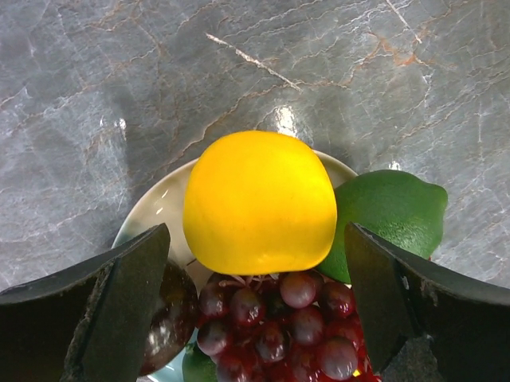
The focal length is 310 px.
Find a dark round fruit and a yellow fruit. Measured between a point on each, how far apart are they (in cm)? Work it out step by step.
Dark round fruit: pixel (298, 292), depth ≈ 17.6 cm
Yellow fruit: pixel (260, 204), depth ≈ 13.3 cm
Offset in the image plane ≈ 5.6 cm
Depth offset = 17.6 − 13.3 = 4.3 cm
Distance = √(offset in the image plane² + depth offset²) = √(5.6² + 4.3²) = 7.1 cm
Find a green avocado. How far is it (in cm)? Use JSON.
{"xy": [401, 207], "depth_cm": 16.5}
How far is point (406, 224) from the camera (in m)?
0.165
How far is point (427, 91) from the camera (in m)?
0.221
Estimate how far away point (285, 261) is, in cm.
14.0
